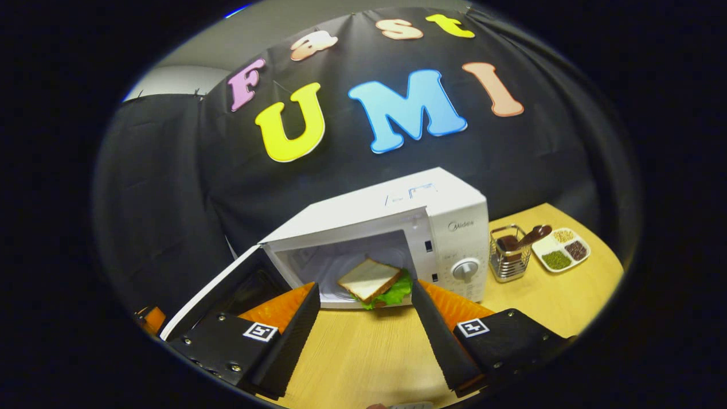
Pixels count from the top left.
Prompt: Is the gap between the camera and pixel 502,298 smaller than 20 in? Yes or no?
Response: Yes

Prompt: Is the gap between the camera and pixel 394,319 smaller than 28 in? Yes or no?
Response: Yes

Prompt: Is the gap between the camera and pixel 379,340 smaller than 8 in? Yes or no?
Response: No

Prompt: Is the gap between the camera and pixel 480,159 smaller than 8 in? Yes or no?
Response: No

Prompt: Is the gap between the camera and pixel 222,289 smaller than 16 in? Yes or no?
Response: Yes

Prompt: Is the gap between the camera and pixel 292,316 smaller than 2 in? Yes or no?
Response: No

